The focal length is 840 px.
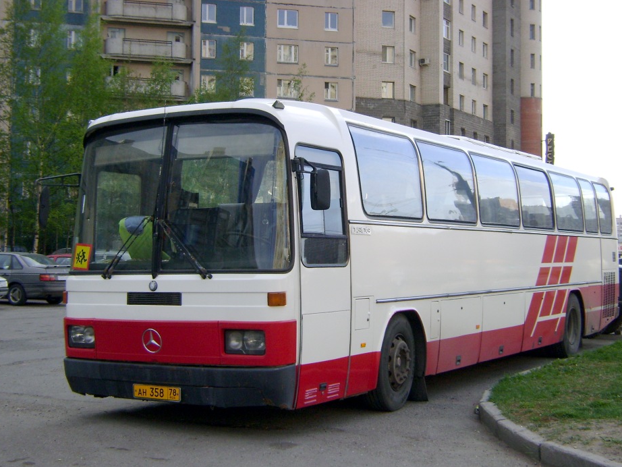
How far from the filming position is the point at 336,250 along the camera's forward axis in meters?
8.17

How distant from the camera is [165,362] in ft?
25.0

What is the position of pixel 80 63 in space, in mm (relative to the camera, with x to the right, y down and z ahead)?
(-12021, -8852, 43837)

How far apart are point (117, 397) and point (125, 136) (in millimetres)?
2567

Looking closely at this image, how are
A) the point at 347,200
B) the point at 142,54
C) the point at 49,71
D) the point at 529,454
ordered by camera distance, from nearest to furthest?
the point at 529,454, the point at 347,200, the point at 49,71, the point at 142,54

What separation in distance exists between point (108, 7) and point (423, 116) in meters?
25.2

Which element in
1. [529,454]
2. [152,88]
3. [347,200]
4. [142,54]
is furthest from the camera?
[142,54]

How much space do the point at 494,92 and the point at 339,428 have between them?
7339 cm

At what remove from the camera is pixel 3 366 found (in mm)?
12532

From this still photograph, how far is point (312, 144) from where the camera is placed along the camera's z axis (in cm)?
804

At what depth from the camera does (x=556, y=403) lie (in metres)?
8.57

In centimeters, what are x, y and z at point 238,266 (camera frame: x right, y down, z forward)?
(-64, 29, 739)

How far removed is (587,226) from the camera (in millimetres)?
15588

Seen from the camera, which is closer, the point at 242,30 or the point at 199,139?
the point at 199,139

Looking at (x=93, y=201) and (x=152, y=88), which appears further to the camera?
(x=152, y=88)

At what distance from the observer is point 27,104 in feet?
137

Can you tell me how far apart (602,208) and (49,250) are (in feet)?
137

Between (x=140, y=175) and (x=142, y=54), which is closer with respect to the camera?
(x=140, y=175)

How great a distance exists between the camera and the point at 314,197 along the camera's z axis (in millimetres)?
7509

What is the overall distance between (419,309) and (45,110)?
35.8 meters

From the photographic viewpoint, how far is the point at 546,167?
47.9 feet

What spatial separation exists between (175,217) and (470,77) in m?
67.5

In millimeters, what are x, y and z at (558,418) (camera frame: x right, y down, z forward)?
(2326, 1737, 7860)
